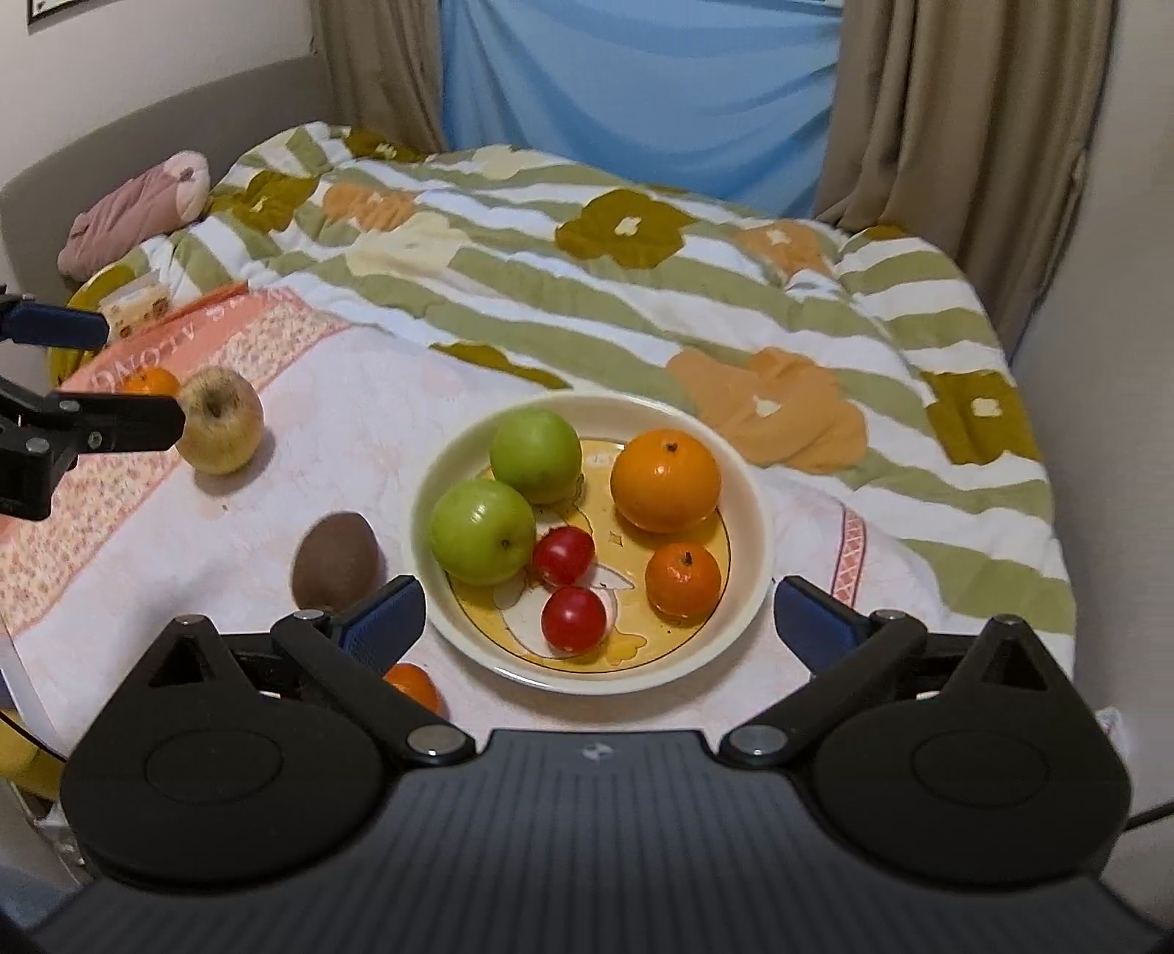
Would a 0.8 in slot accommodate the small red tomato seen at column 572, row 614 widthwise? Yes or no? No
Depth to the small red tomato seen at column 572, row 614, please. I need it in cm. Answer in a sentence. Seen from the camera, the small red tomato seen at column 572, row 614 lies at a depth of 24.8 cm.
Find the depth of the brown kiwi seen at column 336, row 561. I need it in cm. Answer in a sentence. The depth of the brown kiwi seen at column 336, row 561 is 25.6 cm.
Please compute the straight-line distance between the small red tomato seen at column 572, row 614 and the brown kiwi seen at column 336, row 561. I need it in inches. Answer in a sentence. The distance from the small red tomato seen at column 572, row 614 to the brown kiwi seen at column 336, row 561 is 4.9 in.
